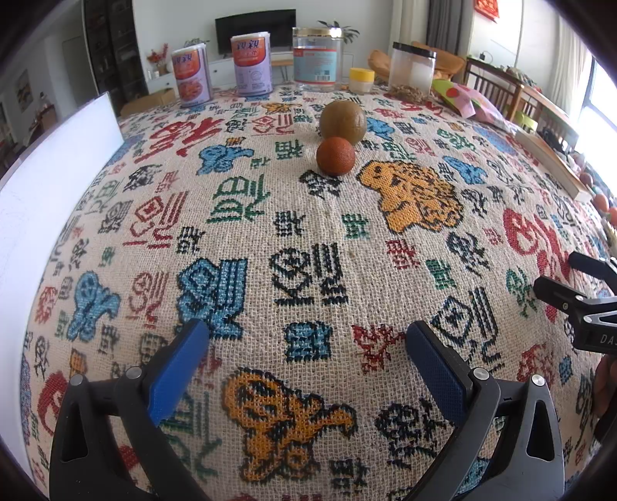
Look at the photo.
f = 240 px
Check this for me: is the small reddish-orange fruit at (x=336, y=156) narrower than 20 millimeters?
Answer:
no
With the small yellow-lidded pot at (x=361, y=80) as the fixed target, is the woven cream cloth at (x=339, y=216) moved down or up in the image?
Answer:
up
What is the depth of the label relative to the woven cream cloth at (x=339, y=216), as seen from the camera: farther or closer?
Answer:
farther
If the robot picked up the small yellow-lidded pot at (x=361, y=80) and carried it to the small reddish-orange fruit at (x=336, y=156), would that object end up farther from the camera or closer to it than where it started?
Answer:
closer
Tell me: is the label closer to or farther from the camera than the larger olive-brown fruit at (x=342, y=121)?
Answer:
farther
